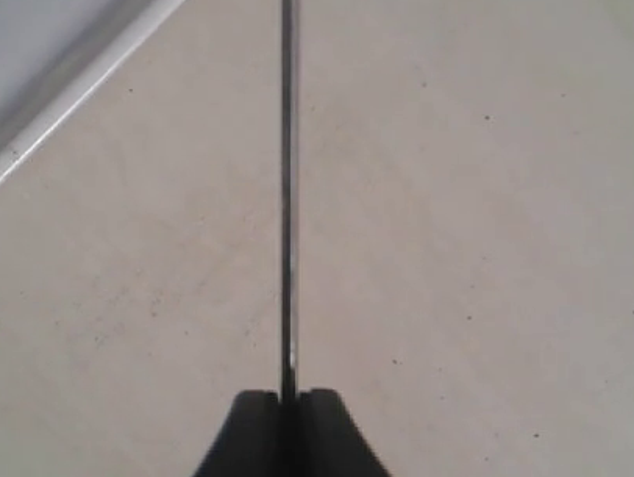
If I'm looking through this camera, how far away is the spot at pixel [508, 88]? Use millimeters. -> 250
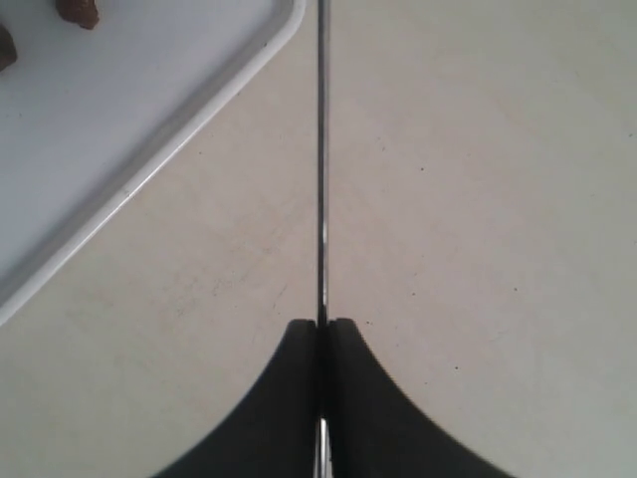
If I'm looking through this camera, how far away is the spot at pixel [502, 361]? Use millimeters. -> 246
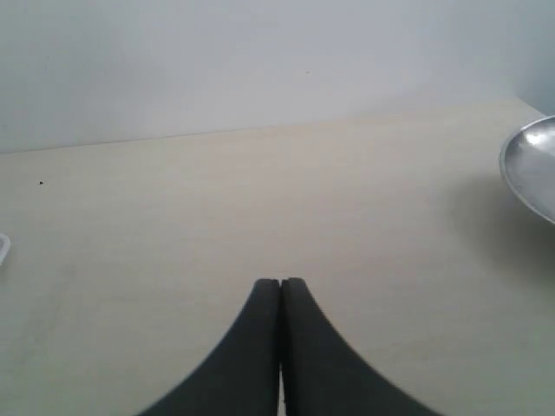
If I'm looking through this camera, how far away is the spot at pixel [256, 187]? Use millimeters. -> 501
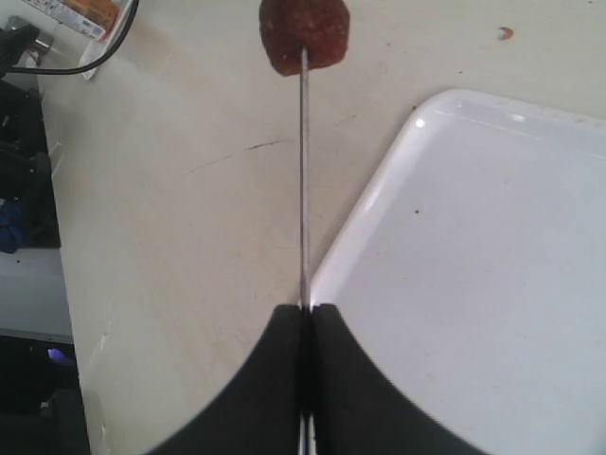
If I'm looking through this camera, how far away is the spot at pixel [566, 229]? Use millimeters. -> 214
